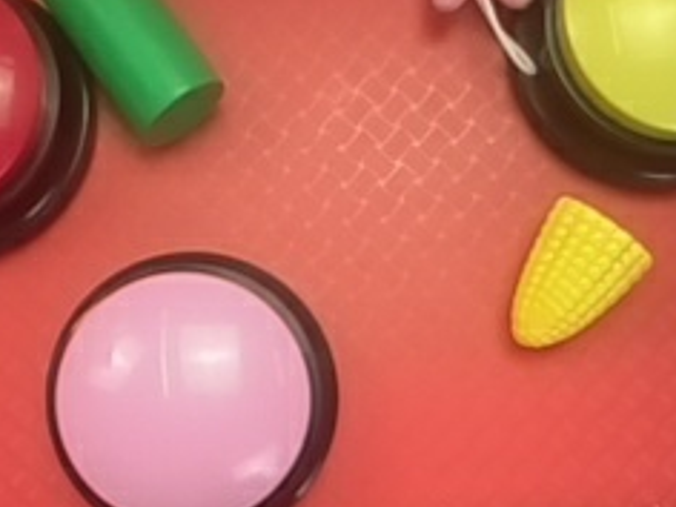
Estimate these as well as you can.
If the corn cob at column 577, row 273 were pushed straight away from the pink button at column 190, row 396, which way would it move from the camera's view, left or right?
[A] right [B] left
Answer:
[A]
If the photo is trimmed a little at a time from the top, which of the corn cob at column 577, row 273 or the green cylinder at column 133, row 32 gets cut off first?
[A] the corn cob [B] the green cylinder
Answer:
[B]
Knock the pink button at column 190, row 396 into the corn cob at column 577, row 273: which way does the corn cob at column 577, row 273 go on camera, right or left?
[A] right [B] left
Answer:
[A]
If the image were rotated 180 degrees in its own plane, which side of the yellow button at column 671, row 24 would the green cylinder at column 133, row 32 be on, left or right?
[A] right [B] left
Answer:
[A]
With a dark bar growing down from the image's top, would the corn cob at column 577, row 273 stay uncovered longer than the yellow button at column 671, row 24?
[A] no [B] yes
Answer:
[B]
